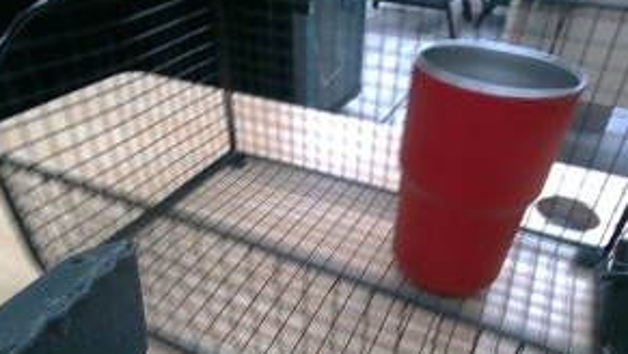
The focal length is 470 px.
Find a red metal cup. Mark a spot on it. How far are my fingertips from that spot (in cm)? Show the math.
Where the fingertips would meet: pixel (368, 253), depth: about 11.2 cm
Red metal cup: pixel (478, 162), depth: about 22.6 cm
Ahead = object depth - fingertip depth = 22.6 - 11.2 = 11.4 cm
Right of the fingertips: about 6.2 cm
Down from the fingertips: about -3.7 cm
Total distance = sqrt(ahead^2 + right^2 + down^2) = sqrt(11.4^2 + 6.2^2 + (-3.7)^2) = 13.5 cm
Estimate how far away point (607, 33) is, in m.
1.27
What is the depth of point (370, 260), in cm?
32.9
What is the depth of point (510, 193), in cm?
23.7
